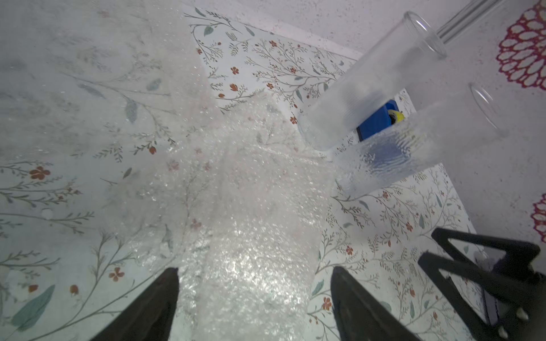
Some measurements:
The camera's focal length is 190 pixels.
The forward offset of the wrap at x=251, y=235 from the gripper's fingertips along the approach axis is 12.3 centimeters.
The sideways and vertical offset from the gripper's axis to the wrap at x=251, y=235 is 1.3 centimeters left and 9.8 centimeters down.
